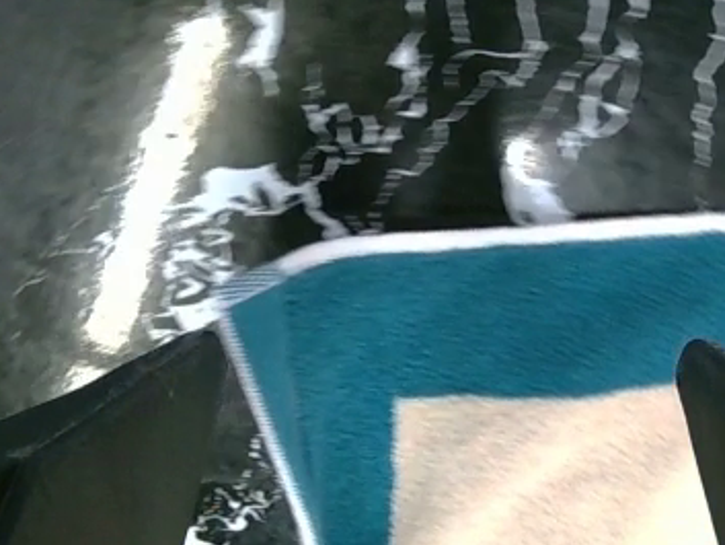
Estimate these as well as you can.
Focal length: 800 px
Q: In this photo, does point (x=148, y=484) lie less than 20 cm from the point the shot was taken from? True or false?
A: True
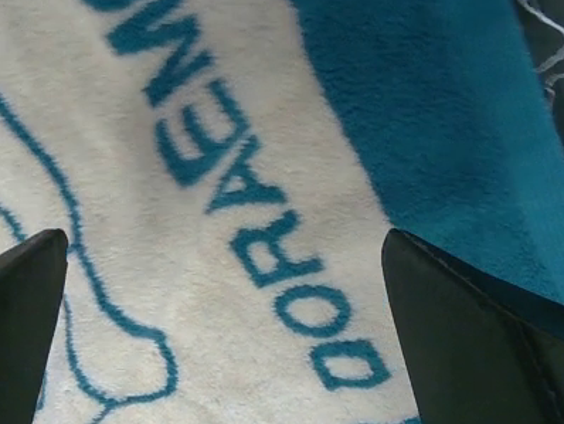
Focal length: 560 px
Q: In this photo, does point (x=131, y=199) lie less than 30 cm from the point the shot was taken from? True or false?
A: True
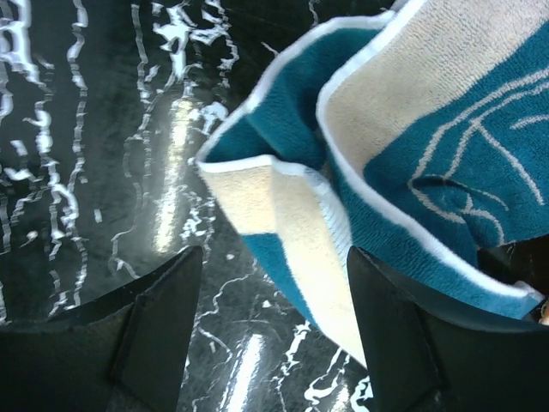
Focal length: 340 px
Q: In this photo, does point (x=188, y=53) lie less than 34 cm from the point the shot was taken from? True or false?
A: True
